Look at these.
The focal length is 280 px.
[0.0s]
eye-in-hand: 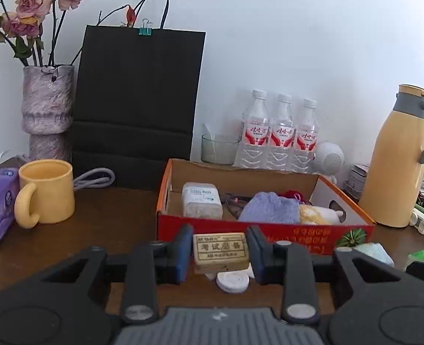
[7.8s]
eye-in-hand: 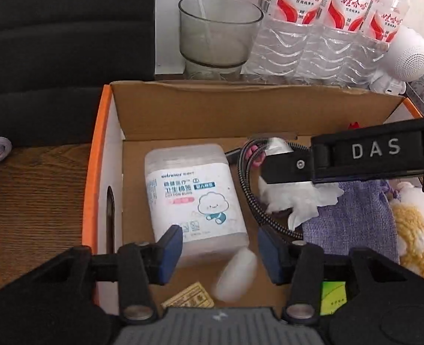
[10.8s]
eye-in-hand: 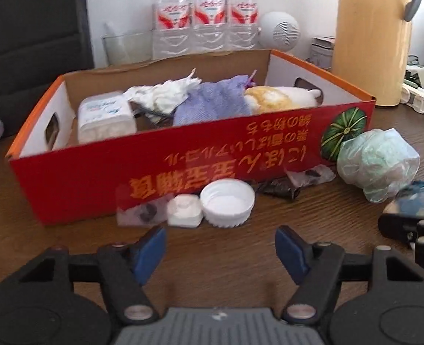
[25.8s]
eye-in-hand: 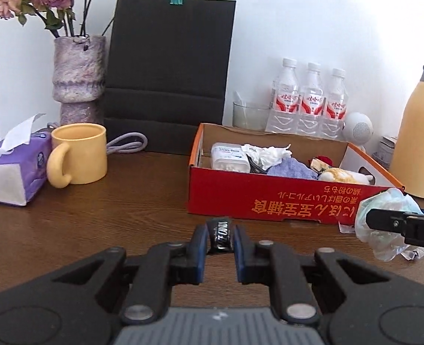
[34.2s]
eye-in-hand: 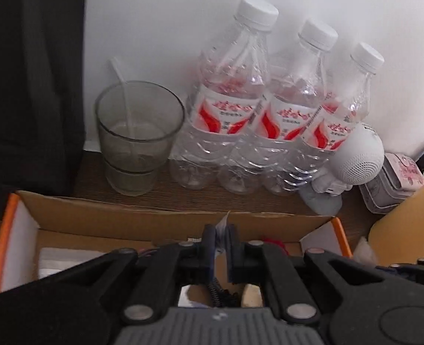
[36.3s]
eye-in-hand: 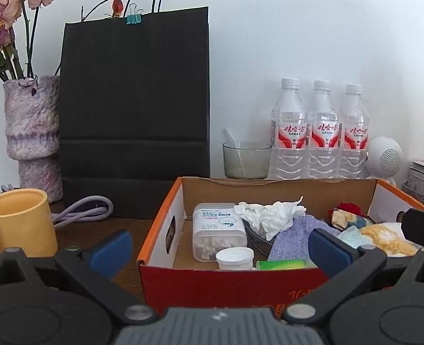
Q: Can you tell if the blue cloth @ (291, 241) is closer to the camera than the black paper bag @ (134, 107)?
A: yep
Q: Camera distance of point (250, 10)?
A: 45.6 cm
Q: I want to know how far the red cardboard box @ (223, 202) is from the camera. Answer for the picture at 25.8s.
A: 37.1 cm
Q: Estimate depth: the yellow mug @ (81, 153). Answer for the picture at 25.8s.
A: 40.0 cm
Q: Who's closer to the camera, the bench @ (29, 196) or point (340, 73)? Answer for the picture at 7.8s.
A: the bench @ (29, 196)
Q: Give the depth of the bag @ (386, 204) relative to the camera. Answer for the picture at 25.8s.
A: 22.0 cm
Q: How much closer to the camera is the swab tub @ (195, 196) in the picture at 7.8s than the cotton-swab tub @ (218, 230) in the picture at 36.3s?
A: 12.6 cm
